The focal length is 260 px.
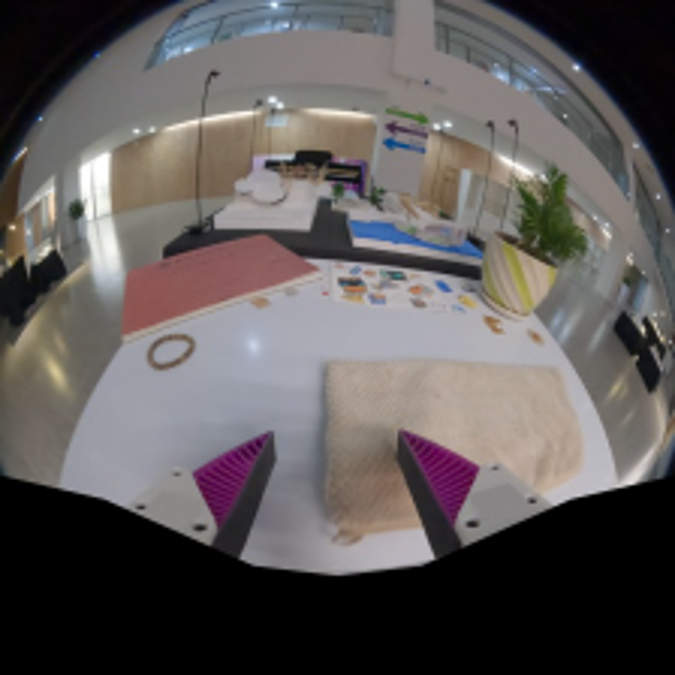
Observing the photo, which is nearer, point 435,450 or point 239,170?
point 435,450

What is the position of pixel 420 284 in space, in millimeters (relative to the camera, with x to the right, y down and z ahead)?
(173, -108, 528)

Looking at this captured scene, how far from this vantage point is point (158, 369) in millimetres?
277

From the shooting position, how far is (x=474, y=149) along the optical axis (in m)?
4.046

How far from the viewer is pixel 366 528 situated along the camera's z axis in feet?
0.503

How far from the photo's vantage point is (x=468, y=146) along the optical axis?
4025 mm

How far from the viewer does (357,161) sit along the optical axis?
14.591ft

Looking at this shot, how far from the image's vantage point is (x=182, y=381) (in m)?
0.272

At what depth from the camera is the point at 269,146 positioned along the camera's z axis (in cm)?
410.9

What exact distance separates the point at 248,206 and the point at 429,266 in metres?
0.634

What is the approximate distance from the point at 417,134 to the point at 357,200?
8.336 feet

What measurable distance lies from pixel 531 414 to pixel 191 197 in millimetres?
6375

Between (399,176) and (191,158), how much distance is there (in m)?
4.415

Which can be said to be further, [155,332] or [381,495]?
[155,332]

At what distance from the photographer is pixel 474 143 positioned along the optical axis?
3947 mm

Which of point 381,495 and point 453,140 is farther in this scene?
point 453,140

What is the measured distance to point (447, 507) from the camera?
7.5cm

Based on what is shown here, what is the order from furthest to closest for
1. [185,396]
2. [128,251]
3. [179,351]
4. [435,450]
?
[128,251], [179,351], [185,396], [435,450]

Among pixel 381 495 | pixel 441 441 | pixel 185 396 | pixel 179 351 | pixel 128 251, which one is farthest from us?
pixel 128 251

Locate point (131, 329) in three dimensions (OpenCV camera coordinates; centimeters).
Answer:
(-31.6, -1.0, 31.0)

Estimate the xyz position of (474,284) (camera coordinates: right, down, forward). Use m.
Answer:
(0.335, -0.127, 0.577)

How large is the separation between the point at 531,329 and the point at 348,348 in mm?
427

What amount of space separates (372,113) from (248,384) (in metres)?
5.798
